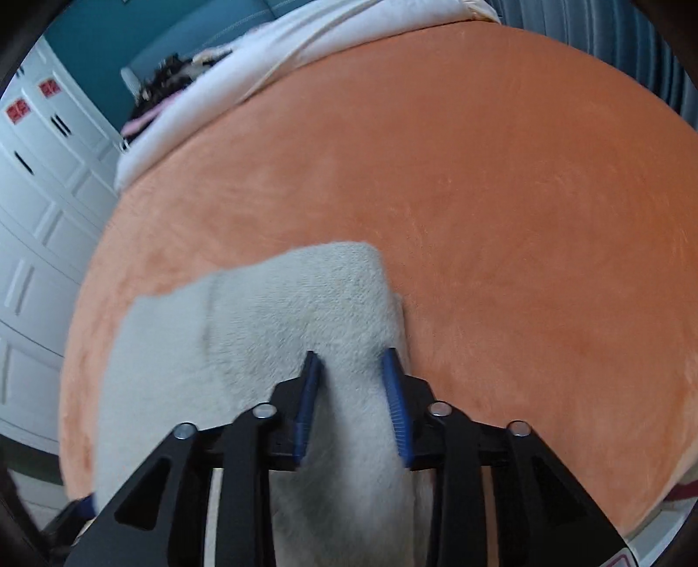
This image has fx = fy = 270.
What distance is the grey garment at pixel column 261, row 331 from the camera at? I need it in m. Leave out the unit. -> 0.134
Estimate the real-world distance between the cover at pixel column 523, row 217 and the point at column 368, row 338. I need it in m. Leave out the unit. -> 0.156
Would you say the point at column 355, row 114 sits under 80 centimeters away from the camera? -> Yes
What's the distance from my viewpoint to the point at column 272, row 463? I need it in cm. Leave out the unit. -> 6.3
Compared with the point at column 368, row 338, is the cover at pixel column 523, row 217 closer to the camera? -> No
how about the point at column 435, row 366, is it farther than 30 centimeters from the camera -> No
